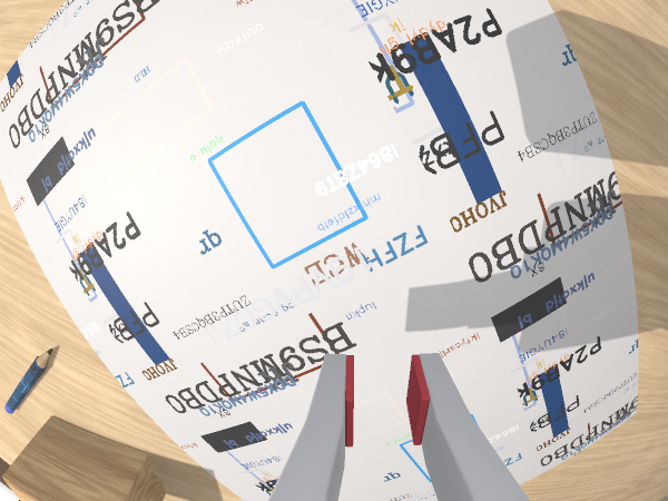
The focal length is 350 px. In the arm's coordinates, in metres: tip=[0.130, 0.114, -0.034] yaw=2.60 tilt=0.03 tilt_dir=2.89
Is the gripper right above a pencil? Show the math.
Pencil: pixel (28, 381)
Spot straight below the gripper: (372, 316)
Gap right in the image ≈ -0.173 m
Gap up in the image ≈ -0.050 m
Image right, in the arm's axes = (cos(yaw), sin(yaw)) = (cos(2.60), sin(2.60)) = (-0.857, 0.516)
Image up, in the arm's axes = (-sin(yaw), cos(yaw)) = (-0.516, -0.857)
Move = gap right × image right + gap up × image up = -0.173 × (-0.857, 0.516) + (-0.050) × (-0.516, -0.857) = (0.174, -0.046) m
New position = tip + move = (0.130, 0.114) + (0.174, -0.046) = (0.304, 0.068) m
Distance to move = √(0.174² + (-0.046)²) = 0.180 m
Lined up (within 0.02 m)? 0.180 ≥ 0.02, so no
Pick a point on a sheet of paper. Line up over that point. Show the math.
Sheet of paper: pixel (327, 208)
Spot straight below the gripper: (372, 316)
Gap right in the image ≈ -0.013 m
Gap up in the image ≈ 0.034 m
Image right, in the arm's axes = (cos(yaw), sin(yaw)) = (cos(2.60), sin(2.60)) = (-0.857, 0.516)
Image up, in the arm's axes = (-sin(yaw), cos(yaw)) = (-0.516, -0.857)
Move = gap right × image right + gap up × image up = -0.013 × (-0.857, 0.516) + 0.034 × (-0.516, -0.857) = (-0.006, -0.036) m
New position = tip + move = (0.130, 0.114) + (-0.006, -0.036) = (0.124, 0.078) m
Distance to move = √((-0.006)² + (-0.036)²) = 0.036 m
Lined up before the move (within 0.02 m)? 0.036 ≥ 0.02, so no
